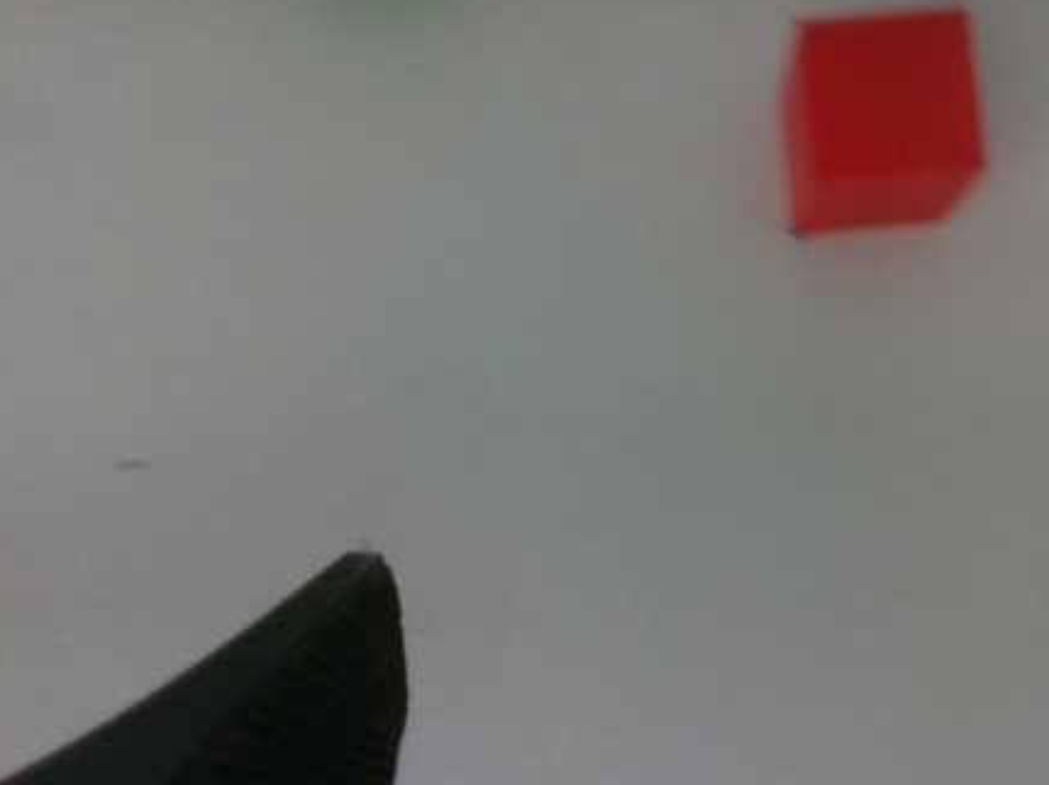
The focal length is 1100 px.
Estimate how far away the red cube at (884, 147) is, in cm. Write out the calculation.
Real size ≈ 6.3 cm
Edge pixels: (874, 15), (890, 224)
Size in the image = √((890 - 874)² + (224 - 15)²) = 210 px
Distance from the camera = focal length · real size / size in the image = 1100 · 6.3 / 210 = 33.0 cm
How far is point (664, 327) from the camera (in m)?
0.349
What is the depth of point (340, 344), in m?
0.346
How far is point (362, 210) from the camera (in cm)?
35.3
